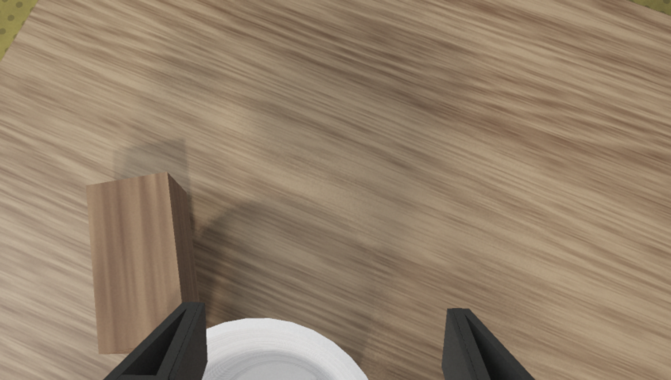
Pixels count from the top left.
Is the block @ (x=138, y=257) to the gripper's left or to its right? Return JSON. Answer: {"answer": "left"}
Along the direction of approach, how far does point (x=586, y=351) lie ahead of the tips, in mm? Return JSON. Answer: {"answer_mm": 121}
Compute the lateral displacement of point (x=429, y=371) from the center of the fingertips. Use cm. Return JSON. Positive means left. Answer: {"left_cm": -4.3}
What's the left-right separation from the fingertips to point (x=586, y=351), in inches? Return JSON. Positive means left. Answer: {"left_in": -4.4}
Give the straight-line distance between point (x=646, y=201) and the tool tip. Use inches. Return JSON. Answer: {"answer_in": 8.6}
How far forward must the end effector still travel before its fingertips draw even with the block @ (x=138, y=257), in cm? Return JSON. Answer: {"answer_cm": 11.2}
